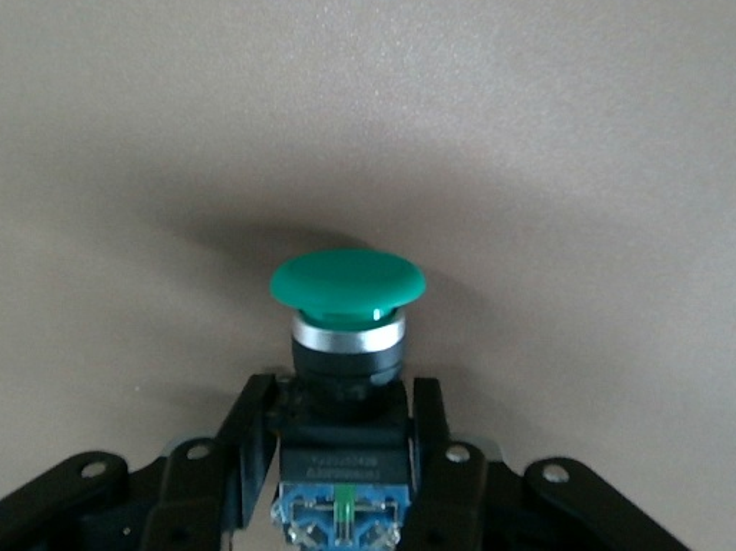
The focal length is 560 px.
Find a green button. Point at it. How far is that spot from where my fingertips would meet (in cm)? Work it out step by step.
Where the fingertips would meet: pixel (346, 411), depth ≈ 16.4 cm
Green button: pixel (342, 289), depth ≈ 13.2 cm
Forward = object depth − fingertip depth = 13.2 − 16.4 = -3.2 cm
Right of the fingertips ≈ 0.1 cm
Down from the fingertips ≈ -4.1 cm
Distance = √(forward² + right² + down²) = √((-3.2)² + 0.1² + (-4.1)²) = 5.2 cm
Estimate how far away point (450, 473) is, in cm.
11.0
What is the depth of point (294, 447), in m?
0.135
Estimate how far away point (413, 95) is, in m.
0.155
